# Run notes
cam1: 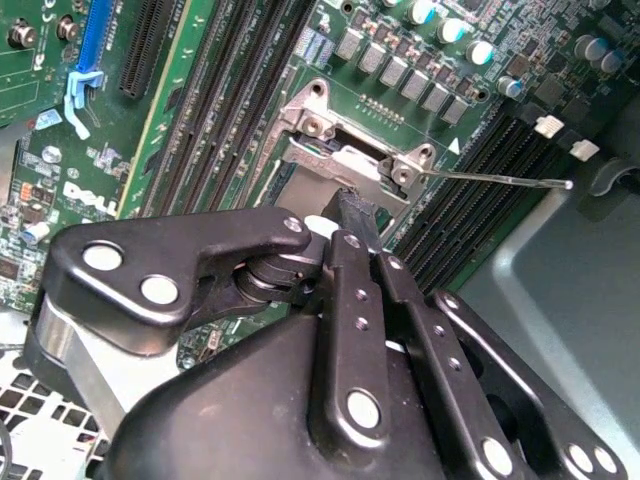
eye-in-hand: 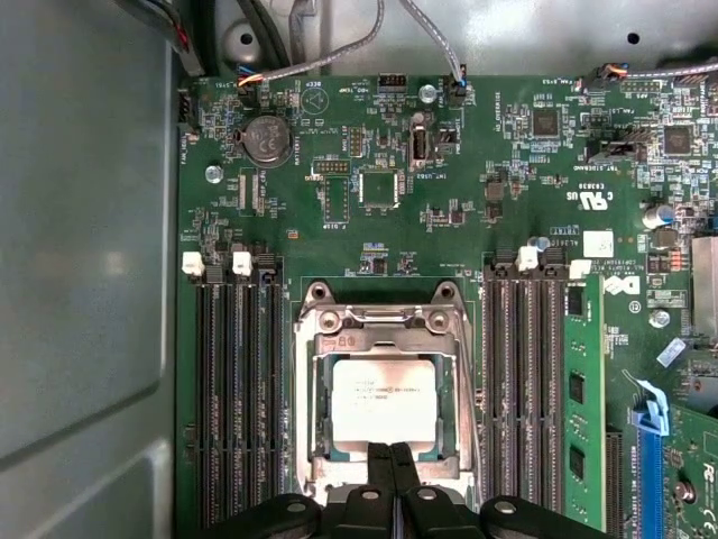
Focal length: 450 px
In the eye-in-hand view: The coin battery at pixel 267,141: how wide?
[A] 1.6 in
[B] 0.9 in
[B]
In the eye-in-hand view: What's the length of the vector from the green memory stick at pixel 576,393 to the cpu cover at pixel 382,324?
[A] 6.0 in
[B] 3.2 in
[B]
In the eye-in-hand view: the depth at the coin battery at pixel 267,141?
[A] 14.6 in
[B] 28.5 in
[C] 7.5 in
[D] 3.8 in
[C]
